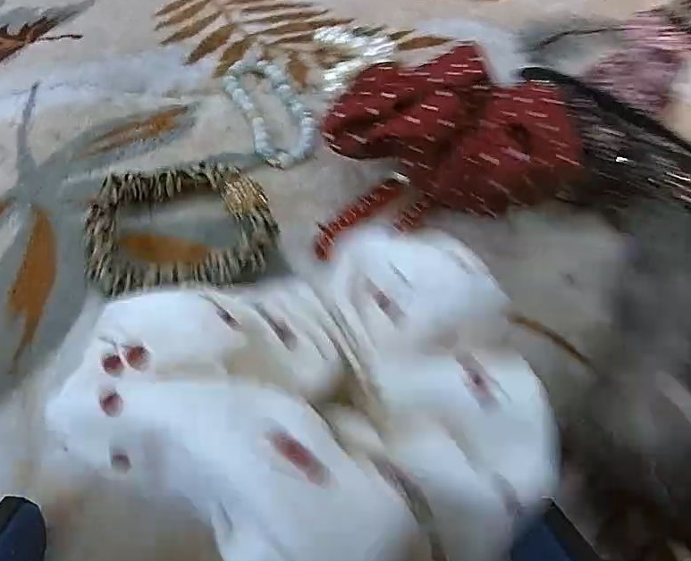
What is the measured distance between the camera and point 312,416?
87 mm

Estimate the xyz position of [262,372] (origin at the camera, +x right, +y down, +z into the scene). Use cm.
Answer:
(-1.5, 1.6, 9.5)

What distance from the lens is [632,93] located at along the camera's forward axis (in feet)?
0.72

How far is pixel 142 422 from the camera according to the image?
8.4 cm

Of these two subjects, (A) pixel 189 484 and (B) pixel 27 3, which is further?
(B) pixel 27 3

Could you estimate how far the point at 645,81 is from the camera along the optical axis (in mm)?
211

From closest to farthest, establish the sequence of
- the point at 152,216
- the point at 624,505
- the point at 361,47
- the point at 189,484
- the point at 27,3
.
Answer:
the point at 189,484, the point at 624,505, the point at 152,216, the point at 361,47, the point at 27,3

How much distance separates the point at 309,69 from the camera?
24.6 centimetres

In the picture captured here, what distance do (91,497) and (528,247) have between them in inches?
6.00

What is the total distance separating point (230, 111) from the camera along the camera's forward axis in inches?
8.43

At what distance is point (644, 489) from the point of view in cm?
11.5

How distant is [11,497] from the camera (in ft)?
0.29

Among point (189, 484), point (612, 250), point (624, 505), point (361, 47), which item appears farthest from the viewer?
point (361, 47)

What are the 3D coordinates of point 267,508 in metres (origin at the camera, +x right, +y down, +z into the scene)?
(-0.011, 0.034, 0.077)

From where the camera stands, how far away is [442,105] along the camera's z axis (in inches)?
6.72

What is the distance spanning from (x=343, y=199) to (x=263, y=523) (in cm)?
12.6

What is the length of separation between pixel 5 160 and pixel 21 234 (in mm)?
46

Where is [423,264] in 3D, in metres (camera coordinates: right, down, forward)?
(0.016, -0.003, 0.112)

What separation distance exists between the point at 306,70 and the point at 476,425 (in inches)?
7.83

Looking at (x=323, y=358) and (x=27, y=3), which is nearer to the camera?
(x=323, y=358)

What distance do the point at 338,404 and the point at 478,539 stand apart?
3.9 centimetres

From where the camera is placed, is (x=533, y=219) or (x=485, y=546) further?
(x=533, y=219)

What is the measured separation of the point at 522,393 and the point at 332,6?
0.925 feet
